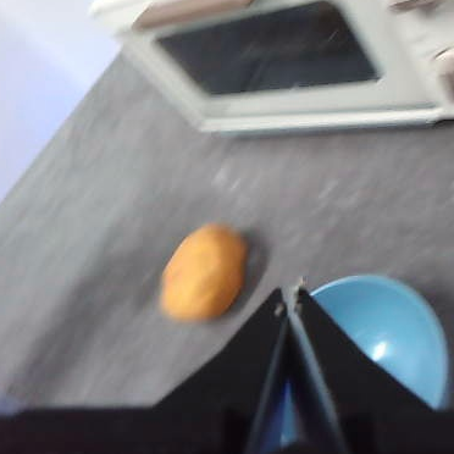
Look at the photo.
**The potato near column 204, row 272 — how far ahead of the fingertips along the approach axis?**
0.288 m

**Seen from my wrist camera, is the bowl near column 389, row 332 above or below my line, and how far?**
down 0.150 m

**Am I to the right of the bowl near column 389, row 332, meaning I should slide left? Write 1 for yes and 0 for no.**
0

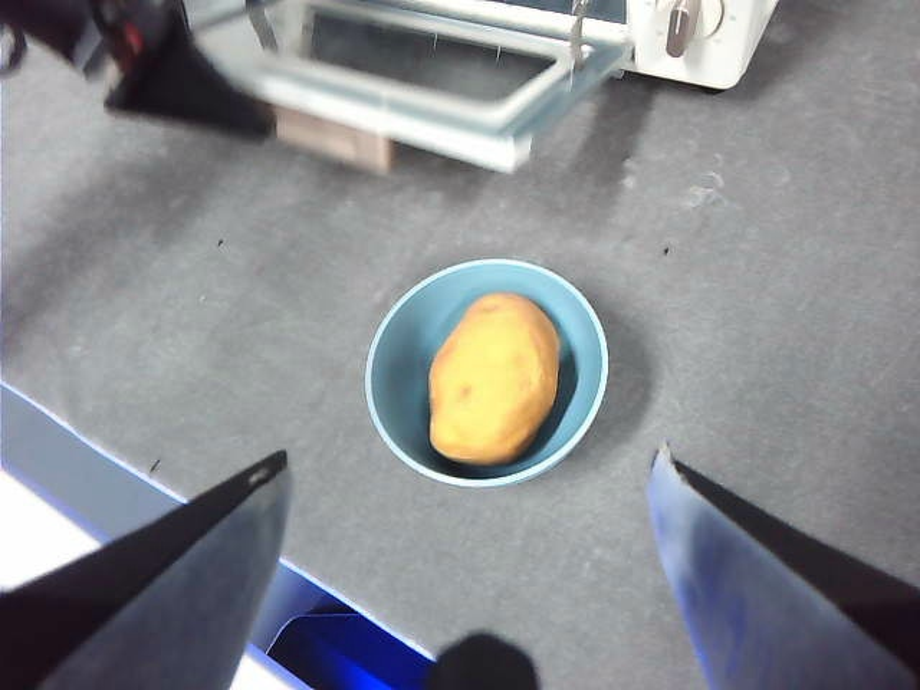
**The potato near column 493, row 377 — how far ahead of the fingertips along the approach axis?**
0.169 m

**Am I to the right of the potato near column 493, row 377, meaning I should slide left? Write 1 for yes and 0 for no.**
0

